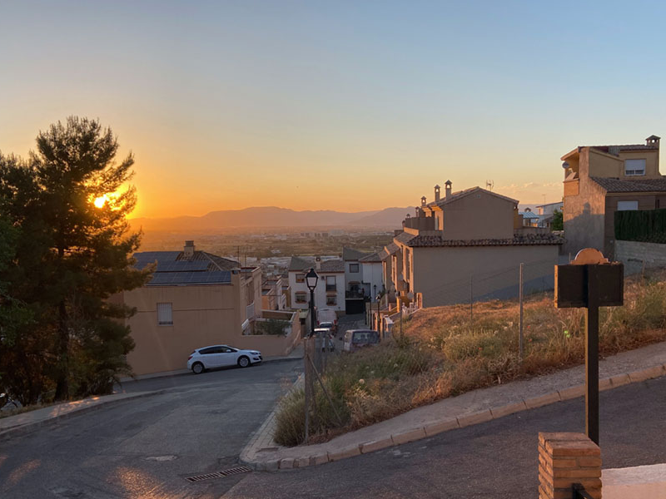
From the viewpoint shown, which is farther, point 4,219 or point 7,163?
point 7,163

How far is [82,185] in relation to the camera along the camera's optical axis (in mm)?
24177

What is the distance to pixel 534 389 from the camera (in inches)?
398

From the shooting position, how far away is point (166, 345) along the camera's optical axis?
37.0m

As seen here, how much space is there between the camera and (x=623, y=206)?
35.9 m

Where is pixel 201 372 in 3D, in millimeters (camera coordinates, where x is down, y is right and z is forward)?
(6923, -7428, 34898)

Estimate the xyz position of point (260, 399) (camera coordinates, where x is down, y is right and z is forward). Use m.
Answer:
(4.43, -2.14, 18.22)

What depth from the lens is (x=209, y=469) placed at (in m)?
10.4

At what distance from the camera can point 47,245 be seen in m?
22.0

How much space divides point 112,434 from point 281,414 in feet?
14.7

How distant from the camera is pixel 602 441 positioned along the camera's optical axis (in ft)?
25.2

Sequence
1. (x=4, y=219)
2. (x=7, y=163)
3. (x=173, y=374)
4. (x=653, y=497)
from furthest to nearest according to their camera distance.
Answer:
(x=173, y=374) > (x=7, y=163) > (x=4, y=219) > (x=653, y=497)

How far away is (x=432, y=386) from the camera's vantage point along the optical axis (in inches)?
441

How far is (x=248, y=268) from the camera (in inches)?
1894

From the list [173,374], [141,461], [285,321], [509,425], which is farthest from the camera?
[285,321]

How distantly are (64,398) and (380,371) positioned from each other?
46.9 ft

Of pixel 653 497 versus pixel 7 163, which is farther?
pixel 7 163

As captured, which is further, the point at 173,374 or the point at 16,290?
the point at 173,374

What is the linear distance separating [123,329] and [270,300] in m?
37.8

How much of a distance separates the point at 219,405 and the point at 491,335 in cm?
822

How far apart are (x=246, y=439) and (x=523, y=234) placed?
32.1 meters

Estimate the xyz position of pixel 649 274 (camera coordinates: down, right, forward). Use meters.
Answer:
(0.94, 12.02, 23.72)

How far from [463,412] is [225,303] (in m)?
28.9
